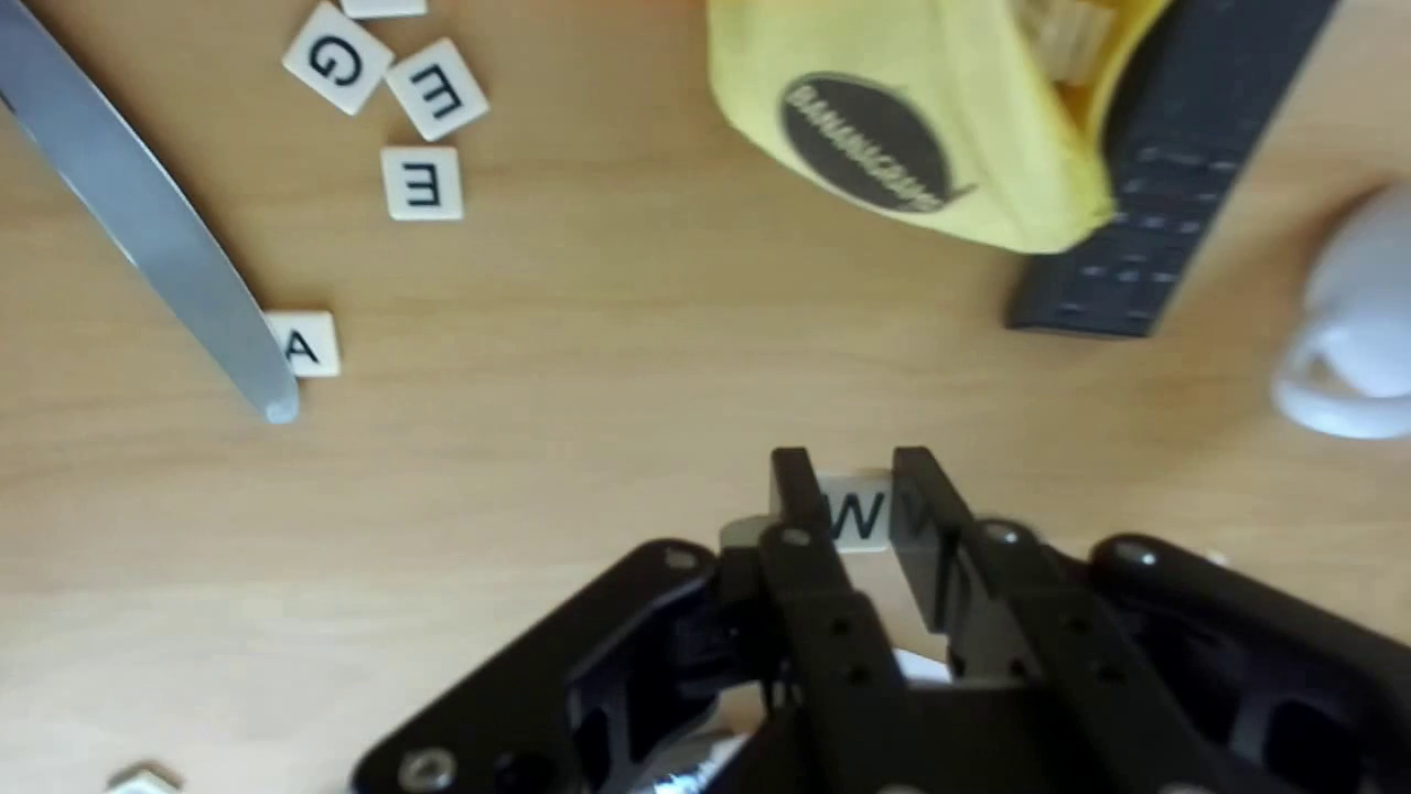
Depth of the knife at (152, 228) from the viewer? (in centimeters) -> Around 20.5 cm
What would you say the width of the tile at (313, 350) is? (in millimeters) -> Around 16 mm
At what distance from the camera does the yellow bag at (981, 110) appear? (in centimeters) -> Around 18.5 cm
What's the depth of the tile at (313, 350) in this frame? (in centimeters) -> Around 22.8 cm
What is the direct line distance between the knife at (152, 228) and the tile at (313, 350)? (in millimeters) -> Around 47 mm
